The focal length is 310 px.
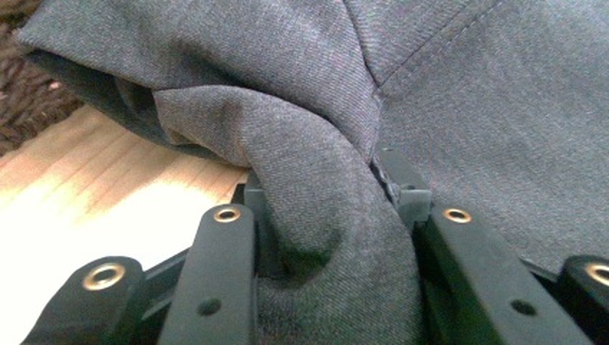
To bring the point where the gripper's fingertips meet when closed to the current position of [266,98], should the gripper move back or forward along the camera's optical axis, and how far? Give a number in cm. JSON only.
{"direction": "back", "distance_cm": 2.6}

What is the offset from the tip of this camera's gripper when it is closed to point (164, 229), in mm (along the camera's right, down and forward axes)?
(-60, 18, 0)

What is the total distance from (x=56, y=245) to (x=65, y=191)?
0.019 metres

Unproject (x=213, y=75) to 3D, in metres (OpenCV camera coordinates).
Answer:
(-0.027, -0.028, 0.090)

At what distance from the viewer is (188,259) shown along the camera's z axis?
6.0 cm

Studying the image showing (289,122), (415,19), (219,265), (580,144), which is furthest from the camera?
(580,144)

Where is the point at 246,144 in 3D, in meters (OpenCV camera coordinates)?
(-0.015, -0.007, 0.082)

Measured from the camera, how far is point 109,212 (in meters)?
0.110

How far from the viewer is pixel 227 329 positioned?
0.153ft

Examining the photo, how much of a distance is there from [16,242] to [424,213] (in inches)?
4.99

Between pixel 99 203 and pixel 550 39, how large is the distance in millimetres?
189

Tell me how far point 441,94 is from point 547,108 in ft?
0.170

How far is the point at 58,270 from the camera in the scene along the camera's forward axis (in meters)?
0.100

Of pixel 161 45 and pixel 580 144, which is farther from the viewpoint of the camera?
pixel 580 144

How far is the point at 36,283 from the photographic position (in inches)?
3.85

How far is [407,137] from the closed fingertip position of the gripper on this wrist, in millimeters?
31

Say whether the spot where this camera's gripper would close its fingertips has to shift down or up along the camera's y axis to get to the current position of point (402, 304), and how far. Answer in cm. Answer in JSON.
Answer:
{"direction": "down", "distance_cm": 2.6}

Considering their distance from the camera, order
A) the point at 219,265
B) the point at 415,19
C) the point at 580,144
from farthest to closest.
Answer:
the point at 580,144, the point at 415,19, the point at 219,265

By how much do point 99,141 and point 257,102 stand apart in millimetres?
74

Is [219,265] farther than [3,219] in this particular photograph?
No

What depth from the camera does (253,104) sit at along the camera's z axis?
0.275ft

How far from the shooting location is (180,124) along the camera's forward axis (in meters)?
0.092

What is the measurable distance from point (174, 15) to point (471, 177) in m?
0.110

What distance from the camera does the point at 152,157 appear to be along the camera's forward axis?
12.0 centimetres

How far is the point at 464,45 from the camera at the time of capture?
0.386ft

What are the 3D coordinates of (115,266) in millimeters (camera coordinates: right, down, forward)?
(-37, 18, 61)

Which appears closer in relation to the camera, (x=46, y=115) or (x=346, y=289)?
(x=346, y=289)
